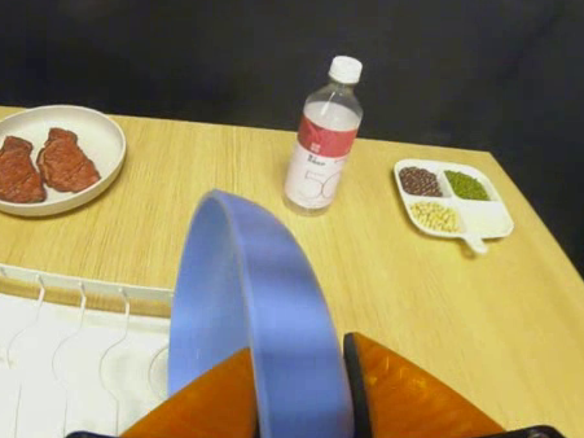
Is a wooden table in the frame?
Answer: yes
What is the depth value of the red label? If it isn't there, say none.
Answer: 378 millimetres
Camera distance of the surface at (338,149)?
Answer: 386 millimetres
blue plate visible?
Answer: yes
